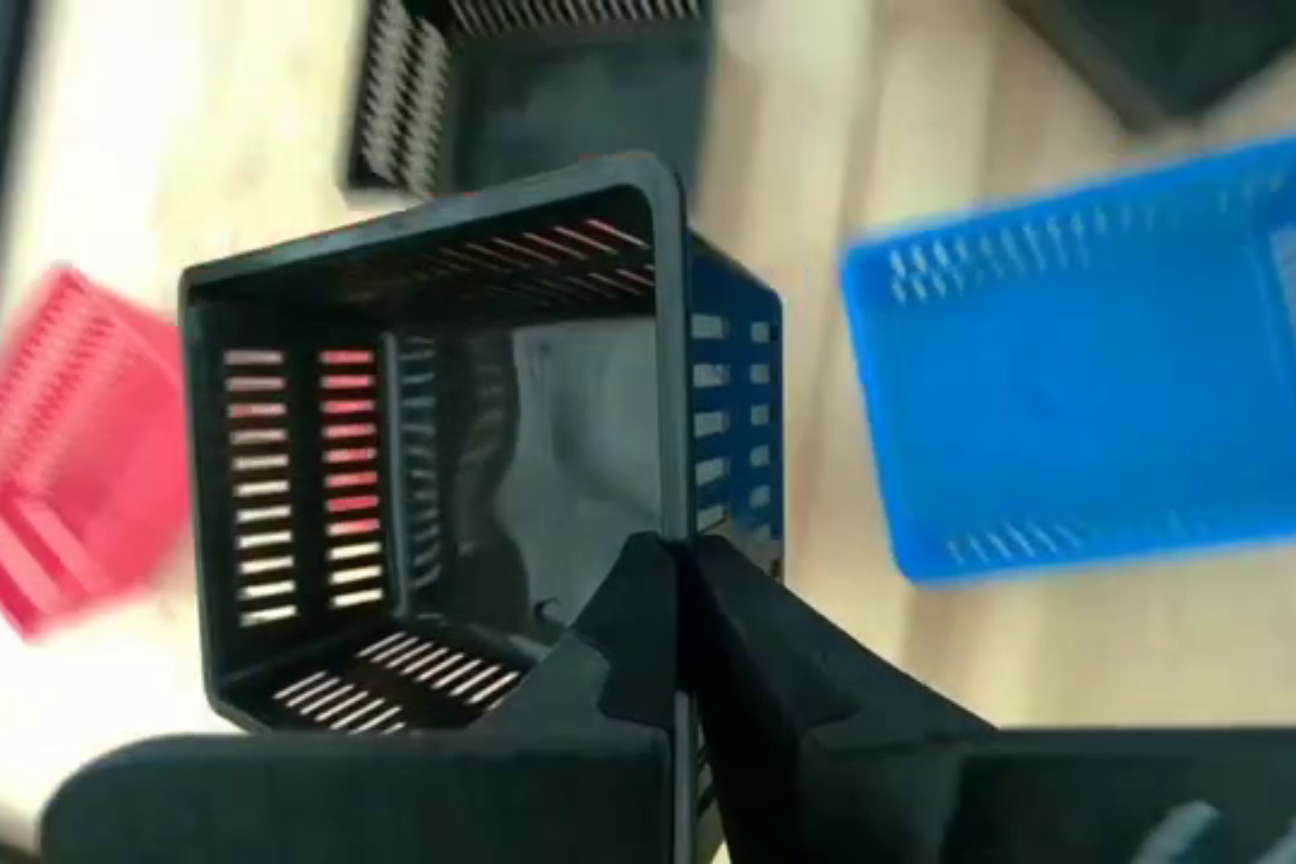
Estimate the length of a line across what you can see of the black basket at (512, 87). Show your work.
Actual size ≈ 15.0 cm
Edge pixels: (356, 97), (706, 97)
Apparent size = 706 - 356 = 350 px
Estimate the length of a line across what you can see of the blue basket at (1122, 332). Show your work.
Actual size ≈ 11.3 cm
Edge pixels: (1109, 182), (1166, 548)
Apparent size = √((1166 - 1109)² + (548 - 182)²) = 370 px
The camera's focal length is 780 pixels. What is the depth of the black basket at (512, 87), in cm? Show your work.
Distance = focal length · actual size / apparent size = 780 · 15.0 / 350 = 33.4 cm
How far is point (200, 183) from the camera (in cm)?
41.7
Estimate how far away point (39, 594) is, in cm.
40.0
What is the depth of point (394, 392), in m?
0.22
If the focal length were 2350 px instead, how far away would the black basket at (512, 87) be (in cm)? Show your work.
Distance = focal length · actual size / apparent size = 2350 · 15.0 / 350 = 100.7 cm
